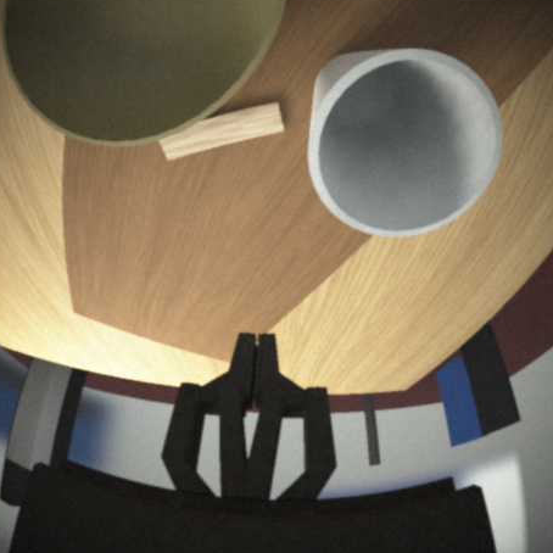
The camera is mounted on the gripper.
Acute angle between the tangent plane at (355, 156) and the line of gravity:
7°
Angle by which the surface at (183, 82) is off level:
42°
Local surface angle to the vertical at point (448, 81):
7°
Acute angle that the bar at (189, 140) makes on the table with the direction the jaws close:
12°
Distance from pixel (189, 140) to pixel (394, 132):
12cm
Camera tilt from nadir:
50°
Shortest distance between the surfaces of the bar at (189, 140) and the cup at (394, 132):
2cm
